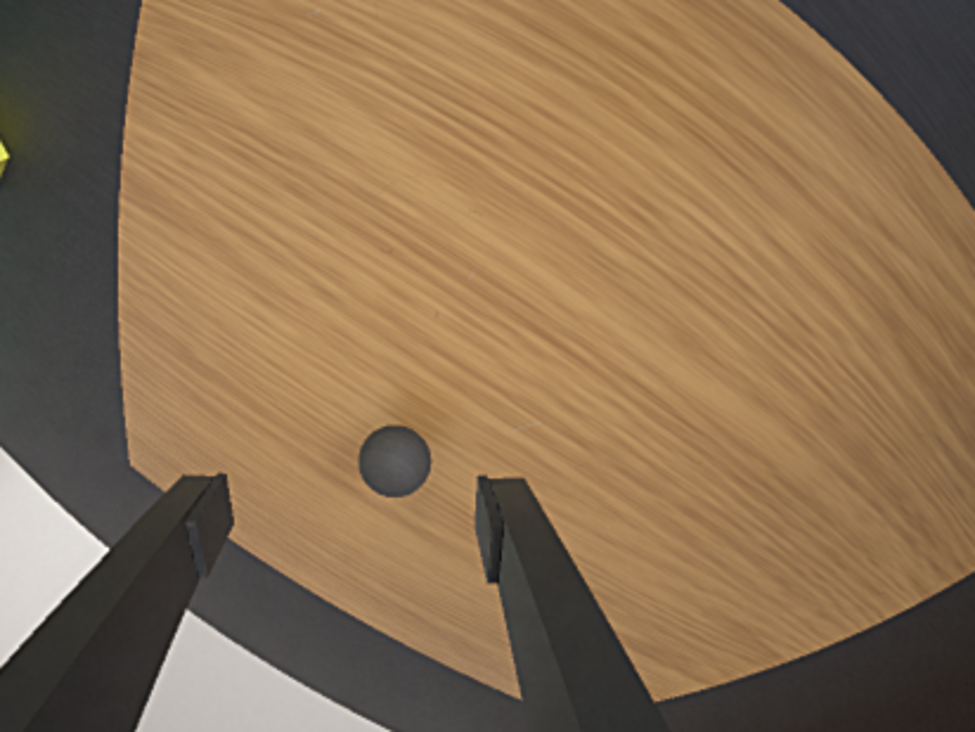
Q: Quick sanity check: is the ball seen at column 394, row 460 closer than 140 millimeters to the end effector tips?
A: yep
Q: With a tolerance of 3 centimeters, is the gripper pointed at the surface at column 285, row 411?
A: nope
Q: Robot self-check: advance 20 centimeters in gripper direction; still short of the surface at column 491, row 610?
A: nope
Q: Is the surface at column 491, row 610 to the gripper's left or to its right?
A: right
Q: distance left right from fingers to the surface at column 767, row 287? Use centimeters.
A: right 10.5 centimeters
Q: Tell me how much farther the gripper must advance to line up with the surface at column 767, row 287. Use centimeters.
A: about 2.8 centimeters
